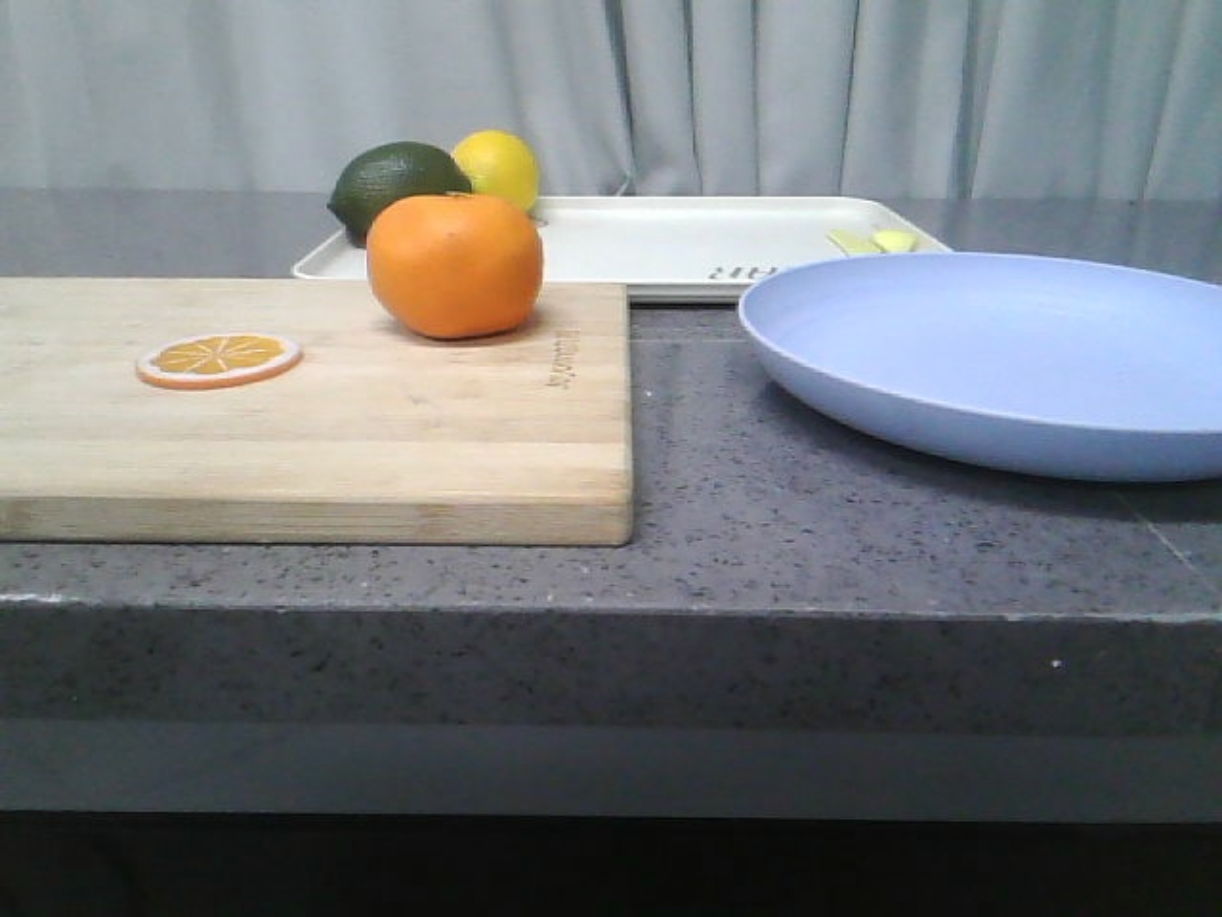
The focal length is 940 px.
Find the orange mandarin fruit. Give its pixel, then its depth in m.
(438, 264), 0.367 m
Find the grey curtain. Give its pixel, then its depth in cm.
(606, 98), 79.4 cm
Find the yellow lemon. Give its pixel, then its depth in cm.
(495, 163), 64.4 cm
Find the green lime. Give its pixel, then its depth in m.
(380, 174), 0.588 m
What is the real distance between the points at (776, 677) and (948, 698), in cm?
4.7
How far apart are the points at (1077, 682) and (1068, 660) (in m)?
0.008
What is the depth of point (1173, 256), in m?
0.842
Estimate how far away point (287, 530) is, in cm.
26.8
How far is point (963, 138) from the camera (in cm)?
83.6
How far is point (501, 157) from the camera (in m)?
0.646
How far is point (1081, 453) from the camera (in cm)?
27.8
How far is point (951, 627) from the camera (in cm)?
24.5
